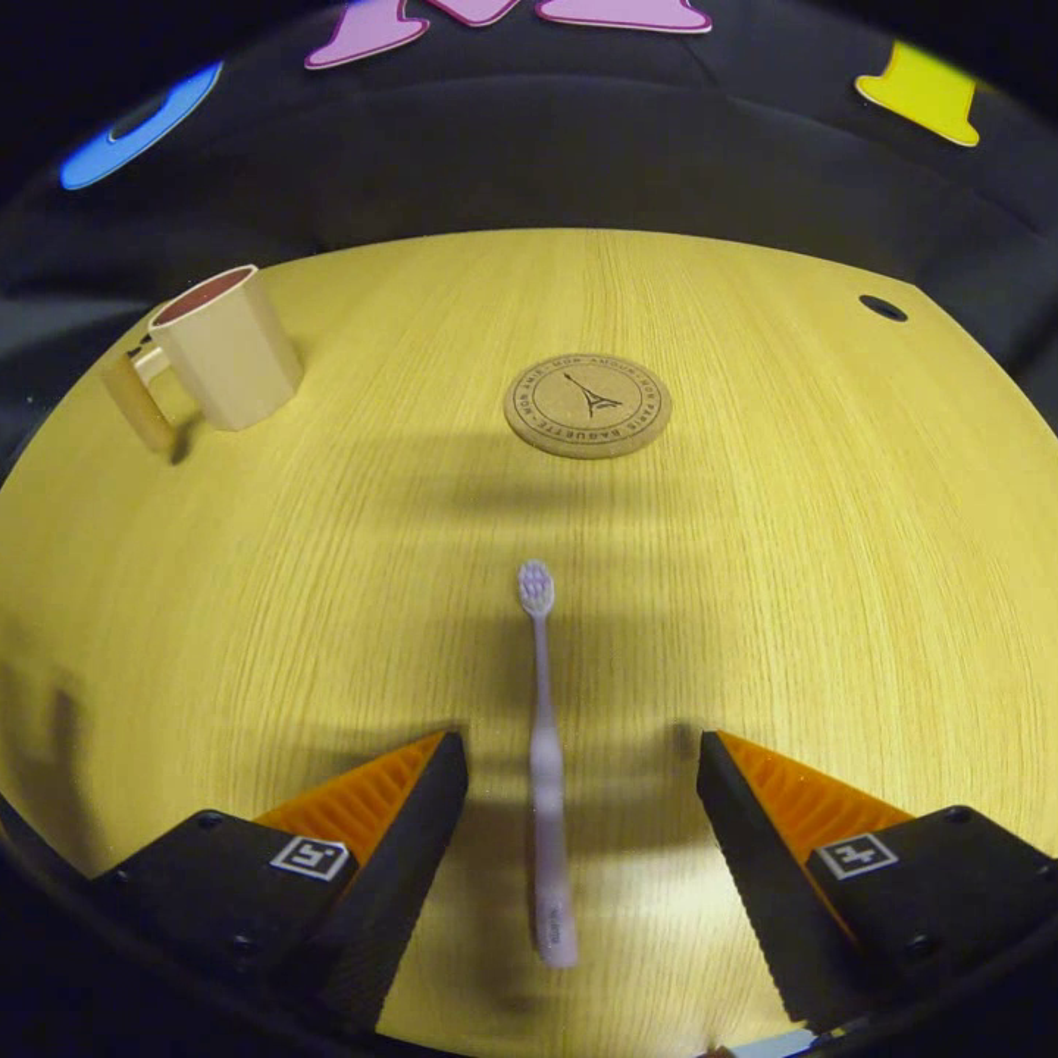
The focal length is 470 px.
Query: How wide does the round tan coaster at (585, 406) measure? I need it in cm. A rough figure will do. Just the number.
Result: 9
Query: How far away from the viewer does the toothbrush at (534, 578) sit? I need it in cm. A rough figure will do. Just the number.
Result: 19
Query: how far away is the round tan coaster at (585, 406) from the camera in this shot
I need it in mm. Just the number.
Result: 246
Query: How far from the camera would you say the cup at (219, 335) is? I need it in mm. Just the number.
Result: 186
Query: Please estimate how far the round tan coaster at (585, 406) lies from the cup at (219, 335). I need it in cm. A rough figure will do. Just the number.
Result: 22
